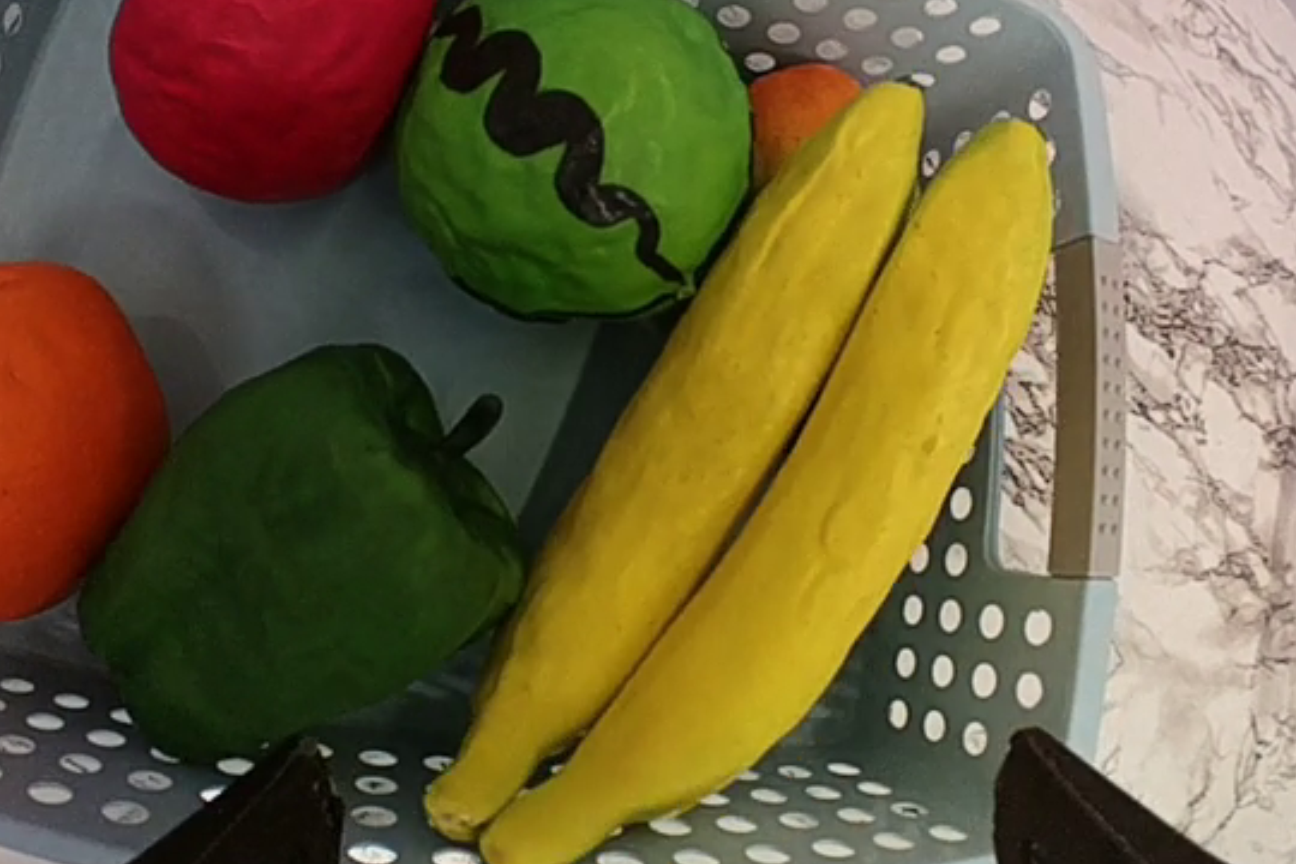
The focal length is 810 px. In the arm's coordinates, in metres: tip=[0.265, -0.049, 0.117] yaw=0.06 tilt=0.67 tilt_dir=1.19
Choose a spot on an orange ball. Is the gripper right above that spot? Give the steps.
Orange ball: at (22, 418)
Spot straight below the gripper: (598, 719)
Error right in the image: about -0.102 m
Error up in the image: about 0.048 m
Image right, in the arm's axes = (cos(yaw), sin(yaw)) = (cos(0.06), sin(0.06)) = (0.998, 0.060)
Image up, in the arm's axes = (-sin(yaw), cos(yaw)) = (-0.060, 0.998)
Move = error right * image right + error up * image up = -0.102 * (0.998, 0.060) + 0.048 * (-0.060, 0.998) = (-0.105, 0.042) m
Goal = tip + move = (0.265, -0.049) + (-0.105, 0.042) = (0.160, -0.007) m
Length of the move = sqrt((-0.105)^2 + 0.042^2) = 0.113 m
Lined up (within 0.02 m)? 0.113 >= 0.02, so no
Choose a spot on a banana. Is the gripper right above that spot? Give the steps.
Banana: at (752, 651)
Spot straight below the gripper: (598, 719)
Error right in the image: about 0.022 m
Error up in the image: about 0.013 m
Image right, in the arm's axes = (cos(yaw), sin(yaw)) = (cos(0.06), sin(0.06)) = (0.998, 0.060)
Image up, in the arm's axes = (-sin(yaw), cos(yaw)) = (-0.060, 0.998)
Move = error right * image right + error up * image up = 0.022 * (0.998, 0.060) + 0.013 * (-0.060, 0.998) = (0.021, 0.014) m
Goal = tip + move = (0.265, -0.049) + (0.021, 0.014) = (0.286, -0.035) m
Length of the move = sqrt(0.021^2 + 0.014^2) = 0.025 m
Lined up (within 0.02 m)? 0.025 >= 0.02, so no
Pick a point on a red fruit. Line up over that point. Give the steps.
Red fruit: at (272, 27)
Spot straight below the gripper: (598, 719)
Error right in the image: about -0.062 m
Error up in the image: about 0.122 m
Image right, in the arm's axes = (cos(yaw), sin(yaw)) = (cos(0.06), sin(0.06)) = (0.998, 0.060)
Image up, in the arm's axes = (-sin(yaw), cos(yaw)) = (-0.060, 0.998)
Move = error right * image right + error up * image up = -0.062 * (0.998, 0.060) + 0.122 * (-0.060, 0.998) = (-0.069, 0.118) m
Goal = tip + move = (0.265, -0.049) + (-0.069, 0.118) = (0.196, 0.069) m
Length of the move = sqrt((-0.069)^2 + 0.118^2) = 0.137 m
Lined up to begin with (within 0.02 m)? 0.137 >= 0.02, so no
